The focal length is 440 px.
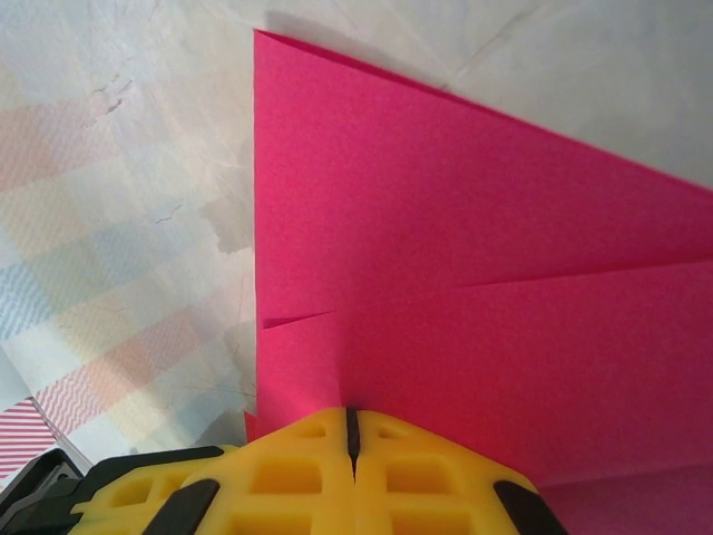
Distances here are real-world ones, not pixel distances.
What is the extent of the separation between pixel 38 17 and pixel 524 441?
133mm

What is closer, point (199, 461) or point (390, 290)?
point (390, 290)

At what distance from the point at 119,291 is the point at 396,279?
0.406 feet

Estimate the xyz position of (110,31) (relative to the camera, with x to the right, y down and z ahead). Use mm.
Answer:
(-47, -46, 85)

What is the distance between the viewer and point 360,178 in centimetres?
6.1

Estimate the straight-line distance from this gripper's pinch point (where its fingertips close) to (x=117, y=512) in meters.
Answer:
0.070

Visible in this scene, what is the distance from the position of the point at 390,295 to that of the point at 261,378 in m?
0.055

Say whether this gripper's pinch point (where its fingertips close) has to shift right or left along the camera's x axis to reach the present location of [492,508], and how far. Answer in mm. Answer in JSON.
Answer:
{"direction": "right", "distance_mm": 17}

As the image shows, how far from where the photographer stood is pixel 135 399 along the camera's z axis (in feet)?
0.698

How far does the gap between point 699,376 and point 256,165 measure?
2.63 inches

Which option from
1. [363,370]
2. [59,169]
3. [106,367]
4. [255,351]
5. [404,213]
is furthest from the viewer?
[106,367]

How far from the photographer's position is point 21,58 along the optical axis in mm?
116

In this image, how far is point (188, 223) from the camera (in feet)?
0.330

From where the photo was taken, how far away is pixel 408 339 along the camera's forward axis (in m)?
0.071

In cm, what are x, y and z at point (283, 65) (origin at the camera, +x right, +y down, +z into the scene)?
(-0.9, -2.8, 6.1)

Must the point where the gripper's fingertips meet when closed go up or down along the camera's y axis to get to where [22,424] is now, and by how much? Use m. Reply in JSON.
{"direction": "down", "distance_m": 0.172}

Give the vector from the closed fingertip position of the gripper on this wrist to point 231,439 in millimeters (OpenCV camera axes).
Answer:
(-43, 24, 59)

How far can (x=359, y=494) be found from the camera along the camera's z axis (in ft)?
0.198

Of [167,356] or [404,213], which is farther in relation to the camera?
[167,356]

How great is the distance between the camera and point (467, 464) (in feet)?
0.222

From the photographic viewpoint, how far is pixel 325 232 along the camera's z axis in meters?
0.071

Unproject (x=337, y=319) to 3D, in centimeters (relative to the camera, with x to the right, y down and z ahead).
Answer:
(-0.3, 0.9, 7.9)

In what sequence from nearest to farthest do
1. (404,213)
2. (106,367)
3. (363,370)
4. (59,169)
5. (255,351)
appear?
(404,213) < (363,370) < (255,351) < (59,169) < (106,367)

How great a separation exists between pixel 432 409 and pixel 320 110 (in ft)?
0.169

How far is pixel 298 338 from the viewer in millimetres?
90

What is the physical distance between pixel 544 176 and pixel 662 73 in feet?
0.043

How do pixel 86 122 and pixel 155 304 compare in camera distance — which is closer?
pixel 86 122
